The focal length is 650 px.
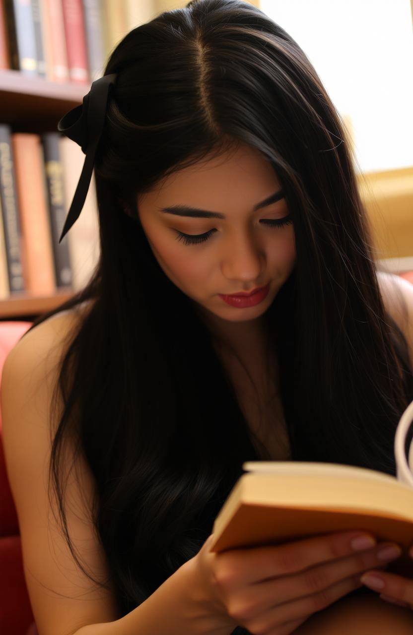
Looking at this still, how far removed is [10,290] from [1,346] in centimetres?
29

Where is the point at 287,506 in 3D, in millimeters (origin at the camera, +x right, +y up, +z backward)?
(46, -109, -374)

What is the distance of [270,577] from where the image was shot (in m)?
0.50

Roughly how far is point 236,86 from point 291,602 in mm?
514

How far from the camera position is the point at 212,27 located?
2.48 ft

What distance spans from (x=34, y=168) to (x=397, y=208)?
778 mm

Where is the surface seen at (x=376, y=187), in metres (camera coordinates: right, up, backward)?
(0.38, 0.29, -1.44)

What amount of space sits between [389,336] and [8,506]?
0.60 meters

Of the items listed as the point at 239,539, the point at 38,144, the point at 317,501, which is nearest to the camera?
the point at 317,501

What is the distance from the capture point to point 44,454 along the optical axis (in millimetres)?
840

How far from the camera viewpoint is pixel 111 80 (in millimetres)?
796

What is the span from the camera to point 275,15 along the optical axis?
5.06 ft

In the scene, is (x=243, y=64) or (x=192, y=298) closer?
(x=243, y=64)

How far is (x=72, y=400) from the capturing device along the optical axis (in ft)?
2.85

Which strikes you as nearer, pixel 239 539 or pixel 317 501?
pixel 317 501

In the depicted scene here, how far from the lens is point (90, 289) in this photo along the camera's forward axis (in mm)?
1002

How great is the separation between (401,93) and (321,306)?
824 mm

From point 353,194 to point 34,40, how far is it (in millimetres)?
815

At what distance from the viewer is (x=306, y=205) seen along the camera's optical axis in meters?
0.72

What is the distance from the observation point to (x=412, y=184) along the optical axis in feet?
4.62

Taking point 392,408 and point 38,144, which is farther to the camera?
point 38,144

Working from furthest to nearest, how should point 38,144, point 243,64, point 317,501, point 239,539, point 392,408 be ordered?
point 38,144 → point 392,408 → point 243,64 → point 239,539 → point 317,501

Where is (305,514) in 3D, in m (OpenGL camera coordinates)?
(0.06, -0.12, -0.40)
